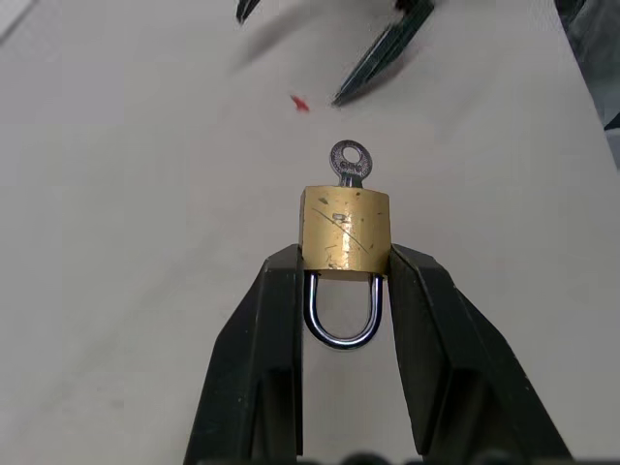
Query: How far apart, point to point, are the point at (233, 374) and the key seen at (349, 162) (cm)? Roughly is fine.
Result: About 6 cm
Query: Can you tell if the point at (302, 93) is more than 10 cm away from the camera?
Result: Yes
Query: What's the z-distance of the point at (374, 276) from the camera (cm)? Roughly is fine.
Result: About 10 cm
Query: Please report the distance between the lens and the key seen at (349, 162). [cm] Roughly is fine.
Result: About 10 cm
